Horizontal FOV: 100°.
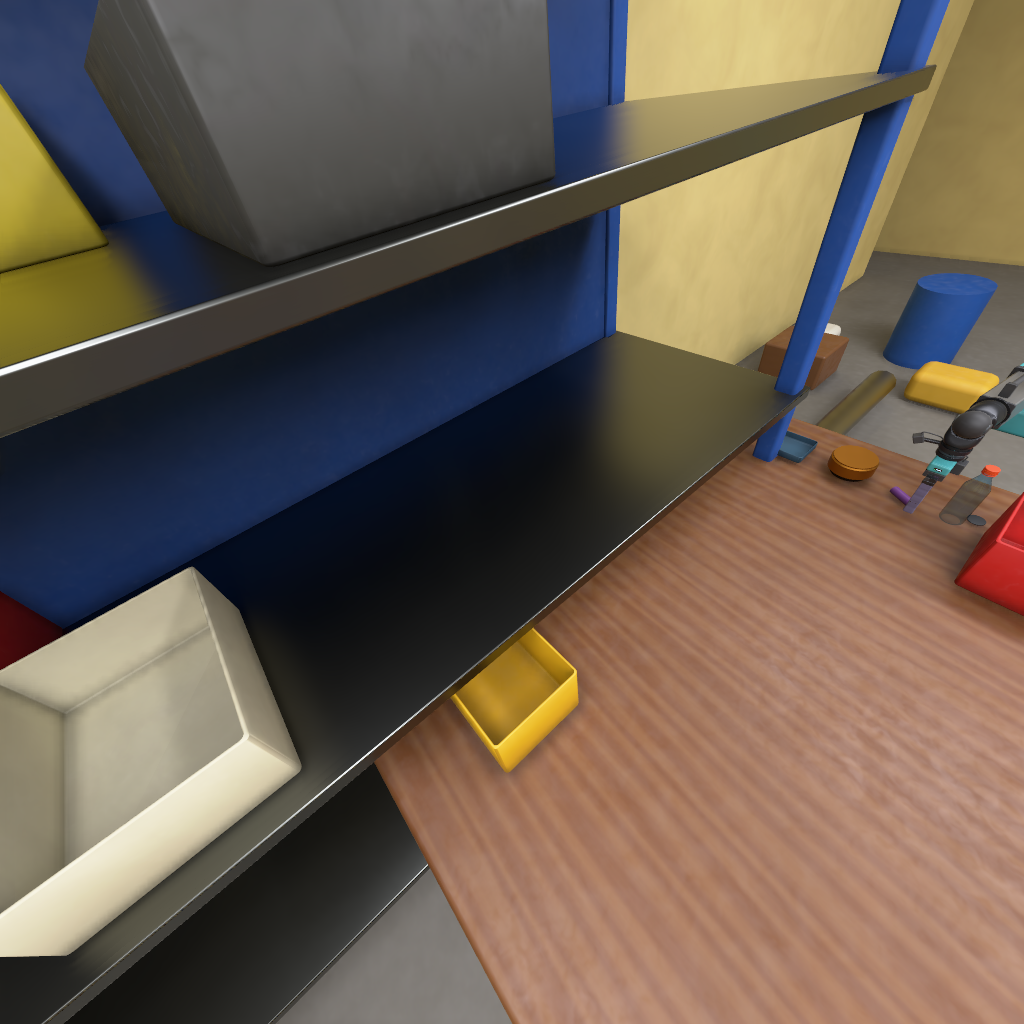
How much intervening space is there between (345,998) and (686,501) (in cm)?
196.5

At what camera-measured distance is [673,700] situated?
3.470 feet

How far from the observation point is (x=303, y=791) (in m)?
0.767

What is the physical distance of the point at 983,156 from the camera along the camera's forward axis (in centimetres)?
419.5

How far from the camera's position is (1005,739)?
3.001 feet

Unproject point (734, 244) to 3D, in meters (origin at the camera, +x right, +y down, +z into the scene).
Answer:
(1.485, -1.785, 2.868)

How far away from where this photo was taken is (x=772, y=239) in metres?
3.144

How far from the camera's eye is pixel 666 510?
114.4 cm

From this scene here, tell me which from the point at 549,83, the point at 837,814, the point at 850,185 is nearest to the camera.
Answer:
the point at 549,83

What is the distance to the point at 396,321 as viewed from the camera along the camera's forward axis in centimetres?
127.7

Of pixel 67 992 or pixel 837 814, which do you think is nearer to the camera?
pixel 67 992

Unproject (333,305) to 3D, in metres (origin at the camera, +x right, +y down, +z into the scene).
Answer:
(-0.163, -0.189, 0.393)

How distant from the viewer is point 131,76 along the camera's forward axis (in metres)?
0.391

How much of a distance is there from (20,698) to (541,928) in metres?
1.108

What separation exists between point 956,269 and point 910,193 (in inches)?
39.41

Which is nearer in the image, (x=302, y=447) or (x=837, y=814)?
(x=837, y=814)

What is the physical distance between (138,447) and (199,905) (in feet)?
3.089

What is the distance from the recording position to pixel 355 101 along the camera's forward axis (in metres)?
0.364

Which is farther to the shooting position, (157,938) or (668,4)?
(668,4)

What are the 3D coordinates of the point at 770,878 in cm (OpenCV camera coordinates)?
(48.8, 69.2, 81.2)

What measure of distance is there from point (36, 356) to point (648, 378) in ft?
5.249

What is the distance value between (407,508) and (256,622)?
474mm

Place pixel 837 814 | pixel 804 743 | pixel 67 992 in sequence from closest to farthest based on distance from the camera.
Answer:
pixel 67 992 < pixel 837 814 < pixel 804 743
